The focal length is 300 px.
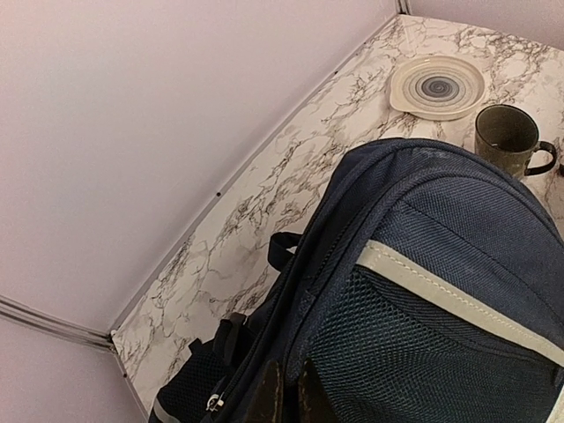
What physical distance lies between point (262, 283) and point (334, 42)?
56.5cm

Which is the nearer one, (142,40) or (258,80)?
(142,40)

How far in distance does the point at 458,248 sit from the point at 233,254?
0.43 meters

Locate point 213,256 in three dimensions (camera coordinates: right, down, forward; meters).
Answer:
(-0.132, 0.071, 0.520)

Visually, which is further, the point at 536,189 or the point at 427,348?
the point at 536,189

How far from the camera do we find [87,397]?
0.39 metres

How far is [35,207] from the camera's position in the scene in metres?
0.37

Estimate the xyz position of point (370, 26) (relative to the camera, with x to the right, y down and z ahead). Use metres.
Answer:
(0.222, -0.508, 0.662)

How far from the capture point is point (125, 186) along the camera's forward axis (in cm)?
47.7

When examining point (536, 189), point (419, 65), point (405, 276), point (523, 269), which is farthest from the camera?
point (419, 65)

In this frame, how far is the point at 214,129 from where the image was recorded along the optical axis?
544 millimetres

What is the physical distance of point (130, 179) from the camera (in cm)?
47.7

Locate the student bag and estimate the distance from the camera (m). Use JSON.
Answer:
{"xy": [441, 264], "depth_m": 0.102}

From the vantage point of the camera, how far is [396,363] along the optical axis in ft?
0.32

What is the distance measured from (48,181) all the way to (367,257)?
508 mm

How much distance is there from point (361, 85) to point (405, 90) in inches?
4.16

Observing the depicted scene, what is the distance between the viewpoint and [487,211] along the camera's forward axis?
11.3 cm

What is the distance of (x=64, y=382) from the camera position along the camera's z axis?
376mm
